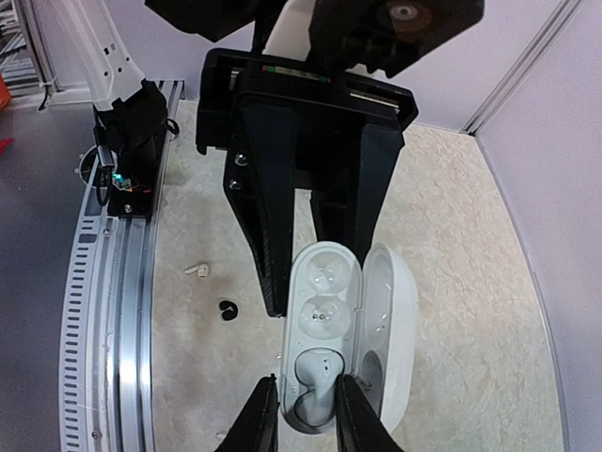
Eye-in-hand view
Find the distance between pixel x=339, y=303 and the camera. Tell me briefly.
The camera is separated from pixel x=339, y=303 by 3.9 inches.
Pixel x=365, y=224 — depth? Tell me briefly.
Looking through the camera, pixel x=365, y=224 is about 4.7 inches away.
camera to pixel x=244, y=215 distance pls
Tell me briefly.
Pixel x=244, y=215 appears at a camera distance of 5.6 inches.
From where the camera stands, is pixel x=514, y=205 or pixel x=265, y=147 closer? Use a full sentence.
In this photo, of pixel x=514, y=205 and pixel x=265, y=147, the one closer to the camera is pixel x=265, y=147.
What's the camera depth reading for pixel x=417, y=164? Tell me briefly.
Pixel x=417, y=164 has a depth from the camera of 24.2 inches.
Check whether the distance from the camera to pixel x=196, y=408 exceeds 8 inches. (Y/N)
Y
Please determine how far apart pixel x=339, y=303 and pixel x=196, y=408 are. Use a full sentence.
Taking depth into account, pixel x=339, y=303 and pixel x=196, y=408 are 13.0 inches apart.
